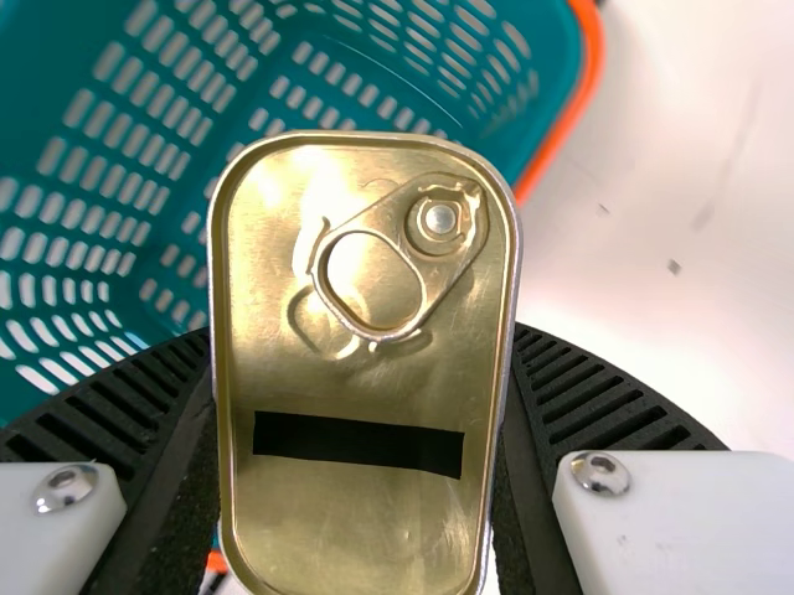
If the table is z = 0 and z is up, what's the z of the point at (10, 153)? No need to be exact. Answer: 1 in.
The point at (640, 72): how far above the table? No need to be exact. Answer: 0 in.
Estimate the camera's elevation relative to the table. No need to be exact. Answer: 12 in.
